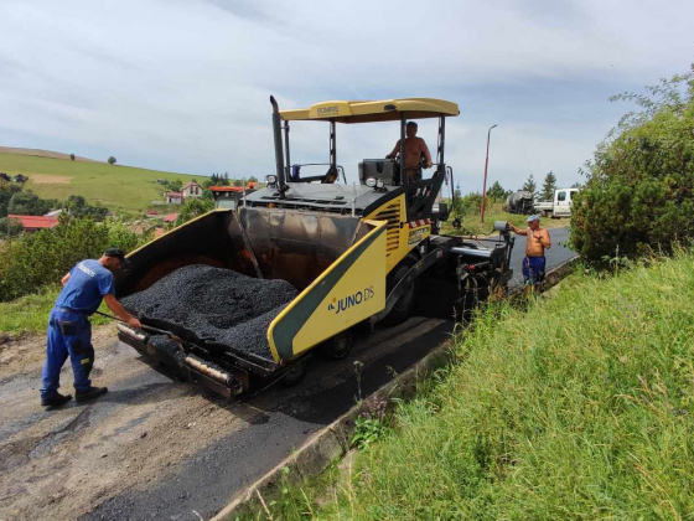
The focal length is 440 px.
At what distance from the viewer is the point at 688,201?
537cm

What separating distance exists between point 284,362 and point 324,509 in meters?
1.22

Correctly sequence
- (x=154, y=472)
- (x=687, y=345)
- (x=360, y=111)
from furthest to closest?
(x=360, y=111) → (x=154, y=472) → (x=687, y=345)

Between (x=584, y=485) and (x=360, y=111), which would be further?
(x=360, y=111)

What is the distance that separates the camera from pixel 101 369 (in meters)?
4.69

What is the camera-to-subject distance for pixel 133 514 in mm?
2744

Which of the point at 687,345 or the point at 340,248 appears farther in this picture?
the point at 340,248

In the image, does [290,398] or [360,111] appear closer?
[290,398]

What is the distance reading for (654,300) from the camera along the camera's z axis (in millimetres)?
3082

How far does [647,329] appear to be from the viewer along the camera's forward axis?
8.82 ft

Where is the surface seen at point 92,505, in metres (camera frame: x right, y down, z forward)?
(-1.57, 1.51, 2.81)

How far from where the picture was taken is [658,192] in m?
5.49

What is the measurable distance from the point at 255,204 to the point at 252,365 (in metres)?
2.59

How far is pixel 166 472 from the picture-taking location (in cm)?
309

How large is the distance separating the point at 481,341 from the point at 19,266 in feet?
29.7

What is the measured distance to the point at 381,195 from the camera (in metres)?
4.70

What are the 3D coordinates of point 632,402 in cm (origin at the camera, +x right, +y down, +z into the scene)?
(149, 74, 226)

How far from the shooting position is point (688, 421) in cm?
190

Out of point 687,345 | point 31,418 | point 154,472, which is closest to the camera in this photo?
point 687,345

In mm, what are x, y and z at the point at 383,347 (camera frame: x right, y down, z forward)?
(421, 995, 5041)

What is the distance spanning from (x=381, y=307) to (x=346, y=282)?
26.1 inches

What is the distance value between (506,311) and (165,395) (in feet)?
11.2

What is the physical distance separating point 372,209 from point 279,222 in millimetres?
1089
